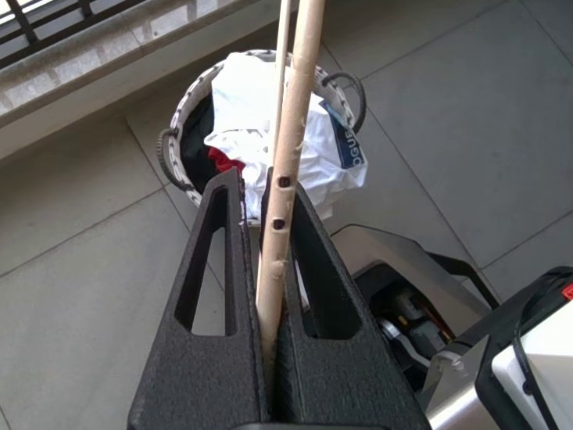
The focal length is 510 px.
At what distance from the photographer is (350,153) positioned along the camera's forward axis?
0.962m

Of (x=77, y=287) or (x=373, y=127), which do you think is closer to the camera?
(x=77, y=287)

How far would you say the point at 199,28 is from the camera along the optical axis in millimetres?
1143

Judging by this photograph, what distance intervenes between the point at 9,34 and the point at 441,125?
1110 mm

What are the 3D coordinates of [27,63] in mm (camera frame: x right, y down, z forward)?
(-552, -324, 1013)

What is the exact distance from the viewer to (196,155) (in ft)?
3.358

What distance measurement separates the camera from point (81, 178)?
1252 millimetres

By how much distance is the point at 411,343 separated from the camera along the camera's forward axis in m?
1.155

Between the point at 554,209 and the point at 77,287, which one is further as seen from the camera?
the point at 554,209

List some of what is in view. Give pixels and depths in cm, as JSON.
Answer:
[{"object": "laundry basket", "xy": [182, 109], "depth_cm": 101.0}, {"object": "garment", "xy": [253, 115], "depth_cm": 95.6}]

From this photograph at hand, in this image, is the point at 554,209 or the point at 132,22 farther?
the point at 554,209

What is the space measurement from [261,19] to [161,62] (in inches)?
11.59

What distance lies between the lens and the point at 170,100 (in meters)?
1.336

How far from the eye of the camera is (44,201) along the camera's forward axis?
122.2 cm

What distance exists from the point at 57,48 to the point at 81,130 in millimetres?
278

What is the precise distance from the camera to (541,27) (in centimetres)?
159.2

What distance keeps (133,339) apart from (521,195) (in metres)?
1.094

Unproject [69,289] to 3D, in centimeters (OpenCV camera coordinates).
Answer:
(-53.5, 18.5, 119.9)
